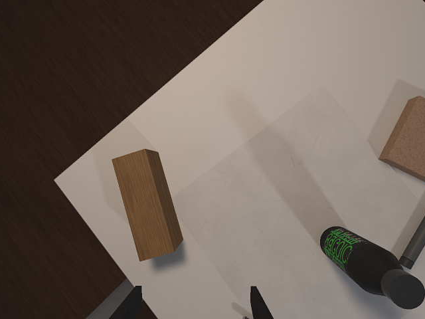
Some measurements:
The marker at <424, 232> lies at a distance from the box at <424, 140> of about 13.0 centimetres.
The box at <424, 140> is at a depth of 34.1 centimetres.
From the viewpoint of this photo, the marker at <424, 232> is 34.3 centimetres away.
Ranking the surface at <173, 122> and the bottle at <371, 267> by depth, the farther comes out as the surface at <173, 122>.
Of the two, the surface at <181, 24> and the block at <148, 203>, the farther is the surface at <181, 24>.
The camera sees the surface at <131, 138> at a depth of 40.3 centimetres.
Relative to the camera, the surface at <80, 76> sits at a depth of 117.3 centimetres.
